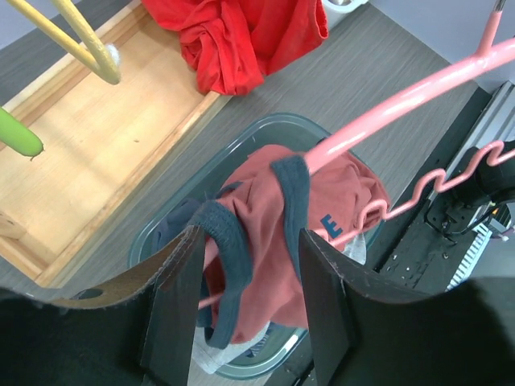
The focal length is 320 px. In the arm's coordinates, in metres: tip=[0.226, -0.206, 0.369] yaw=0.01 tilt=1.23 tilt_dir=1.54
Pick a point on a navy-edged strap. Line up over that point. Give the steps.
Navy-edged strap: pixel (298, 195)
Spot straight below the gripper: (245, 245)
Error right in the picture ≈ 0.027 m
Error up in the picture ≈ 0.025 m
Picture right, in the arm's axes = (cos(yaw), sin(yaw)) = (cos(0.01), sin(0.01)) = (1.000, 0.010)
Picture up, in the arm's axes = (-sin(yaw), cos(yaw)) = (-0.010, 1.000)
Move = error right × picture right + error up × picture up = 0.027 × (1.000, 0.010) + 0.025 × (-0.010, 1.000) = (0.027, 0.025) m
Target = tip + move = (0.226, -0.206) + (0.027, 0.025) = (0.253, -0.181) m
Length of the move = √(0.027² + 0.025²) = 0.037 m
Lined up already (within 0.02 m)? 0.037 ≥ 0.02, so no
